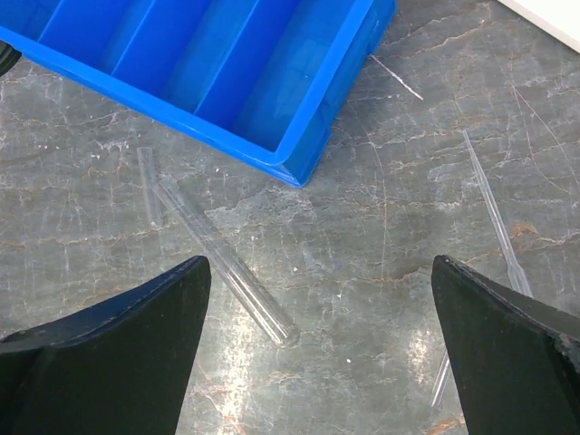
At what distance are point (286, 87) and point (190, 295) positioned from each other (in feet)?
0.875

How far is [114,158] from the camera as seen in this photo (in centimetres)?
38.9

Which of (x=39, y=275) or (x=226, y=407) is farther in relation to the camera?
(x=39, y=275)

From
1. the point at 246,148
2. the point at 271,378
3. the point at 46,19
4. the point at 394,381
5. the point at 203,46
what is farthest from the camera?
the point at 46,19

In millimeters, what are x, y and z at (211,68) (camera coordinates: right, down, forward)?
(-72, -139, 373)

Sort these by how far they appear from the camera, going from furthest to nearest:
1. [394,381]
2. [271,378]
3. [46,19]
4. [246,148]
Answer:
[46,19]
[271,378]
[394,381]
[246,148]

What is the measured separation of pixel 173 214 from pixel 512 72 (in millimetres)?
318

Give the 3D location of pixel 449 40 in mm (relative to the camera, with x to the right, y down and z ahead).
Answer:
(139, -154, 328)

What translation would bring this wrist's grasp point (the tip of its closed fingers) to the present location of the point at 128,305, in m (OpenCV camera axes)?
(-0.050, 0.004, -0.052)

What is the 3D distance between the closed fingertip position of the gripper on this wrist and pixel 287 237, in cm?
18.7

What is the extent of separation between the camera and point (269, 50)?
35.5 centimetres

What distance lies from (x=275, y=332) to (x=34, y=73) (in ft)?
1.193

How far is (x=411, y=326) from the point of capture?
30.1cm

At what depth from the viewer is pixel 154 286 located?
4.41 inches

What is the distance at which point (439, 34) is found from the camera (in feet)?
1.088

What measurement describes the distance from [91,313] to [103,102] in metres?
0.361

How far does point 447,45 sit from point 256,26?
164mm

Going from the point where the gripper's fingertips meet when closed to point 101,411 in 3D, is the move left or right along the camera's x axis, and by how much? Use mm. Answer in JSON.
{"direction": "left", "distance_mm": 49}

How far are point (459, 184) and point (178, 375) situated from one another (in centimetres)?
26.6

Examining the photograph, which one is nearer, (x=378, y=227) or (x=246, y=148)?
(x=246, y=148)

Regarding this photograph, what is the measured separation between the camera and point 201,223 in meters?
0.357

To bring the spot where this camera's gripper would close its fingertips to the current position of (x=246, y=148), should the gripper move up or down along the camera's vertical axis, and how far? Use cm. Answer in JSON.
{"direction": "up", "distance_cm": 6.3}

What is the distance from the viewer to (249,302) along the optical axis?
0.335 m

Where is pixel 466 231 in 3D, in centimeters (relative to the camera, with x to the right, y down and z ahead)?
(14.1, 1.1, 30.2)

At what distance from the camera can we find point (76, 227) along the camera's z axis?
38.6 cm

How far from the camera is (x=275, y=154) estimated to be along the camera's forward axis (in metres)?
0.259

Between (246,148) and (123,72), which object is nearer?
(246,148)
